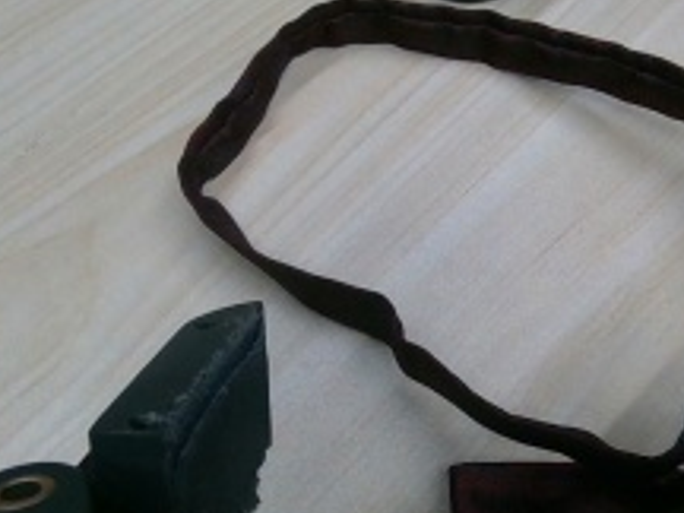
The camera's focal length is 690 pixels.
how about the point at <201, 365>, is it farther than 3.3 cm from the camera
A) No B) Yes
B

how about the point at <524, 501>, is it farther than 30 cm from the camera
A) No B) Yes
A

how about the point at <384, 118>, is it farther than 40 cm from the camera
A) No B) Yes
A

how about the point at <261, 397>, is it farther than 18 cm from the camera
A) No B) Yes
A

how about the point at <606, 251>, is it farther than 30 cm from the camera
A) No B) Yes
A

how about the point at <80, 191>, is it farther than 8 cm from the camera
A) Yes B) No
A

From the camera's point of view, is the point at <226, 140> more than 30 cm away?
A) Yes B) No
B

